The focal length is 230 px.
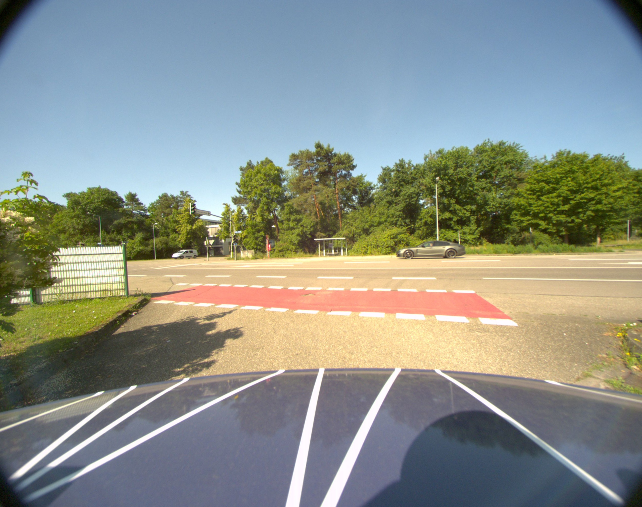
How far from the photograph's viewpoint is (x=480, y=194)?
29.4 meters

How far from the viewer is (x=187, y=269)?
53.3 ft

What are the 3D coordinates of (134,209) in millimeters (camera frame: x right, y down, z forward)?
(-41629, -10245, 50009)

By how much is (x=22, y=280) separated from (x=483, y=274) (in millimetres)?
11727

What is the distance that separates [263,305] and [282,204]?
32.5 meters

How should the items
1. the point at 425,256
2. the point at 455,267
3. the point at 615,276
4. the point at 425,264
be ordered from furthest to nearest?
the point at 425,256 > the point at 425,264 > the point at 455,267 > the point at 615,276

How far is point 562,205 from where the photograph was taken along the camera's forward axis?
20604mm

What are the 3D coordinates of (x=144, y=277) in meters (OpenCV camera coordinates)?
(-9.94, 1.22, 12.62)

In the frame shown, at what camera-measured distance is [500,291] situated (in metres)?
6.42

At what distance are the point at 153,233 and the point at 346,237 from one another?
48.6 m

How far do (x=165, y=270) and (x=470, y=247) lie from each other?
2192 centimetres

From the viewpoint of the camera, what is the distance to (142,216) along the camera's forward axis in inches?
2128

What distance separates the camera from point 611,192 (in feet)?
65.3

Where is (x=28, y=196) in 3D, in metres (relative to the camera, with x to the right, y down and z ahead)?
(-3.80, -0.77, 2.91)

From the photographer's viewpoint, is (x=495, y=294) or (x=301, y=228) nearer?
(x=495, y=294)

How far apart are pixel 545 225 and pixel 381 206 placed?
1959 cm

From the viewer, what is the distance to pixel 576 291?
6.03 m

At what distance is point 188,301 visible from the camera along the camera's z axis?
6864 mm

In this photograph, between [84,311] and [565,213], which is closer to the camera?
[84,311]

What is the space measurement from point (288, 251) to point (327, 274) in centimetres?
2234

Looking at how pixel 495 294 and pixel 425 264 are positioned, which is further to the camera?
pixel 425 264

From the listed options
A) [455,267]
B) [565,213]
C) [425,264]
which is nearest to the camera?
[455,267]

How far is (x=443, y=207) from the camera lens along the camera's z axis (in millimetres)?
30099
